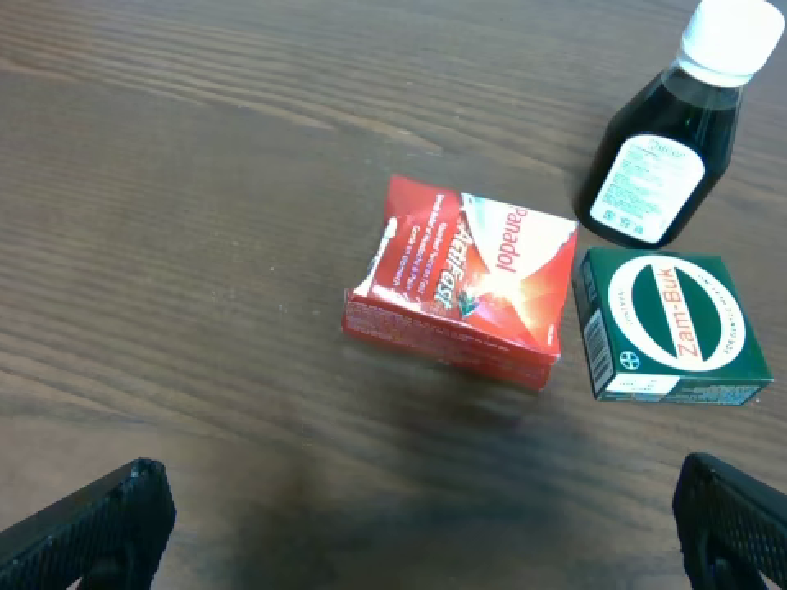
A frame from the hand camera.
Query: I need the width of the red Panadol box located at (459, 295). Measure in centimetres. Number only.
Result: 7.5
